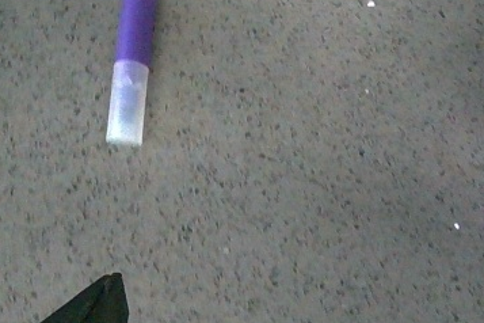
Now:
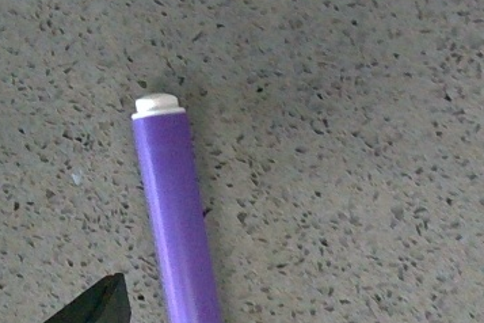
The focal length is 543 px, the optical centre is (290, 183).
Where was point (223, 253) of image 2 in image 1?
out of view
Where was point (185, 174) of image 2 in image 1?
out of view
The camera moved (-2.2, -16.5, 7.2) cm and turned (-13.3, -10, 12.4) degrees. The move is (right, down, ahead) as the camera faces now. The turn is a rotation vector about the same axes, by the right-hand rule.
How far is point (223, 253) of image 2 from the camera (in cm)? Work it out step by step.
Same point in image 1: out of view, so can't triangulate
Depth by eye ≈ 16.4 cm
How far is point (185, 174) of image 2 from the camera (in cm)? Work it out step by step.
Same point in image 1: out of view, so can't triangulate
Depth by eye ≈ 15.3 cm
